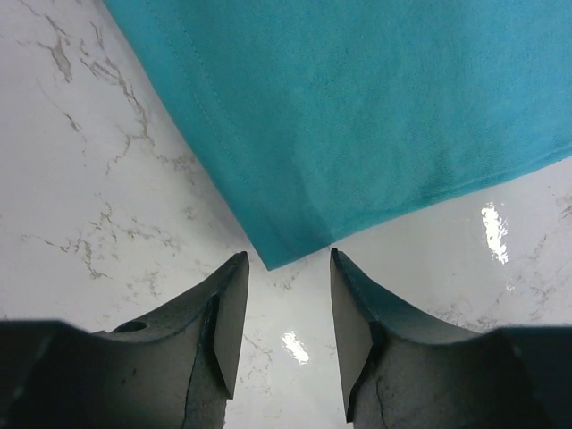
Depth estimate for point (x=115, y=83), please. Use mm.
122 mm.
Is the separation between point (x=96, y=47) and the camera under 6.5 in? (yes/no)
Yes.
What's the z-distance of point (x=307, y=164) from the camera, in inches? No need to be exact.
5 in.
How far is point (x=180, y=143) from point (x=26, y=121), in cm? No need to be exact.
6 cm.
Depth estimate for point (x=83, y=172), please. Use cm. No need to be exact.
14 cm.
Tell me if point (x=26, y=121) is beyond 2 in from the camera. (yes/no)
Yes.
